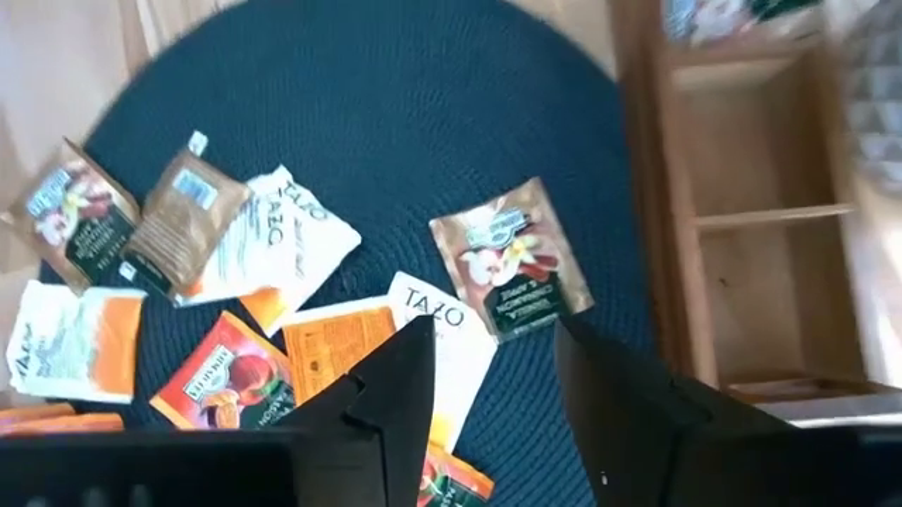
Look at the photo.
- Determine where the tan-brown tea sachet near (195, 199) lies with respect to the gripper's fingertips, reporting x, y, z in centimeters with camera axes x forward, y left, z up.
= [15.7, 16.5, 5.0]
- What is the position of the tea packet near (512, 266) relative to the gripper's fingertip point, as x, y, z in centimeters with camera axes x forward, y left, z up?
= [14.4, -1.9, 1.1]
